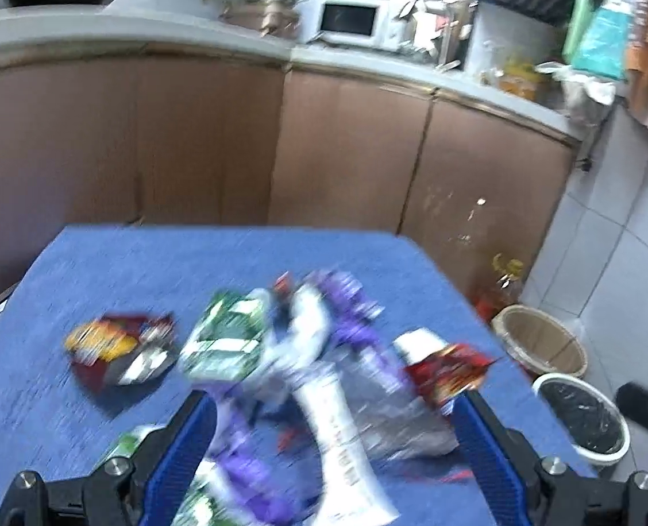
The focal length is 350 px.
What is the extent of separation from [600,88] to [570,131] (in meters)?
0.26

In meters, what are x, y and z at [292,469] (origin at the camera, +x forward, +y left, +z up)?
(0.214, 0.023, -0.142)

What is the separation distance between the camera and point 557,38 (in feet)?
3.39

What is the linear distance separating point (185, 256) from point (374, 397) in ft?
1.01

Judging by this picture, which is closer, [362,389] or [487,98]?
[362,389]

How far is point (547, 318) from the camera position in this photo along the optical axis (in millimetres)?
832

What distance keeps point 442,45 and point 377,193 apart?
78.5 centimetres

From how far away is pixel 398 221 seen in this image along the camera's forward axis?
1.09 m

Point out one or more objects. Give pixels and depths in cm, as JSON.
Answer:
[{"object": "red snack bag", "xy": [446, 372], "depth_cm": 24.8}, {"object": "blue towel-covered table", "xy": [52, 415], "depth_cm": 20.0}, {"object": "red-yellow wrapper", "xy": [116, 347], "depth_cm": 23.3}]

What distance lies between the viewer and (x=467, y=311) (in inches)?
16.89

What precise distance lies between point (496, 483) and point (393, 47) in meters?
1.57

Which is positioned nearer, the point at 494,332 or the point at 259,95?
the point at 494,332

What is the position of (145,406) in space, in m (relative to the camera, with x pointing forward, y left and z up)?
(0.236, 0.143, -0.109)

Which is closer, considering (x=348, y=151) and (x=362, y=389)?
(x=362, y=389)

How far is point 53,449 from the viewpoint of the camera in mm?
176

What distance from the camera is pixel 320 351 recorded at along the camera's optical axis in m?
0.32

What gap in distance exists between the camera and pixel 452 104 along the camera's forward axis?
887 mm

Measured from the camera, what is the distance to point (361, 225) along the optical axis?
1136 millimetres
